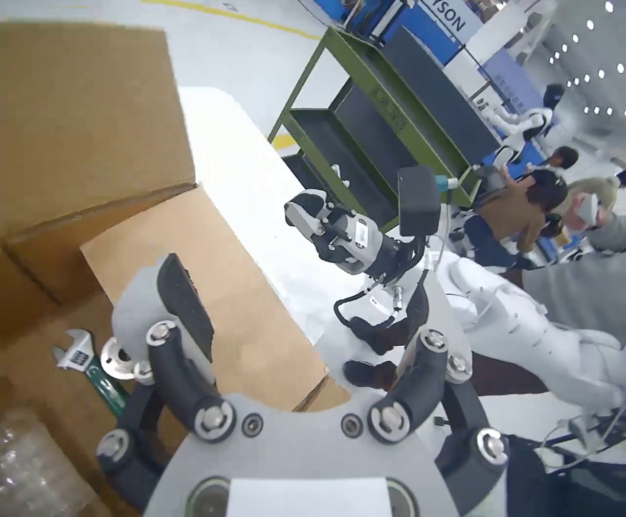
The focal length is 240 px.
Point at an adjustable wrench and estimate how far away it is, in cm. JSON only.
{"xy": [83, 363], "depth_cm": 24.2}
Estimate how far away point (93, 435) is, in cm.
22.6
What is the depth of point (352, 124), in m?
1.118
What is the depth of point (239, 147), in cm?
51.9
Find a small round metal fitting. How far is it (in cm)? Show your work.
Pixel: (114, 359)
Edges: (103, 346), (129, 380)
Apparent span = √((129 - 103)² + (380 - 346)²) = 43 px
Physical span ≈ 4.9 cm
Depth = focal length × physical span / apparent span = 240 × 4.9 / 43 = 27.3 cm
